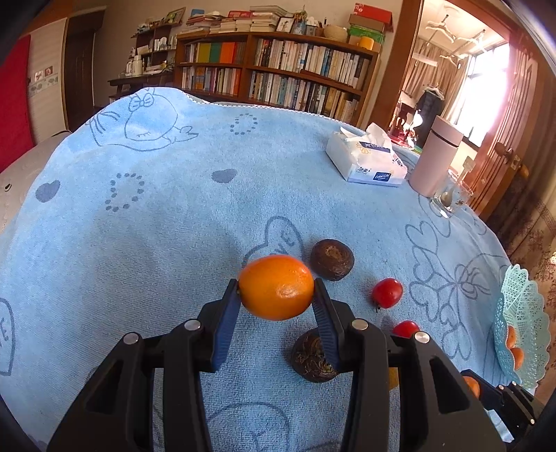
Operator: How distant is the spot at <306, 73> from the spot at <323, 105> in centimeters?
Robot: My estimate is 23.8cm.
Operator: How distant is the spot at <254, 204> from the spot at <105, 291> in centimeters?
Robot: My estimate is 17.0cm.
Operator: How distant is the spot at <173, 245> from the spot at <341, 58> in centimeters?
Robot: My estimate is 130.0cm.
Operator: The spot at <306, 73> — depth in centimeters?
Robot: Roughly 103.7cm from the viewpoint.
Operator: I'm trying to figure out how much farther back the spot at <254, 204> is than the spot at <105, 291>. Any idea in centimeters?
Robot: My estimate is 9.9cm.
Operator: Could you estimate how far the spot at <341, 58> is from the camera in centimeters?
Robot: About 88.6cm from the camera.
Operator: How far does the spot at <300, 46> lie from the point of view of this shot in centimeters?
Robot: Approximately 94.0cm.
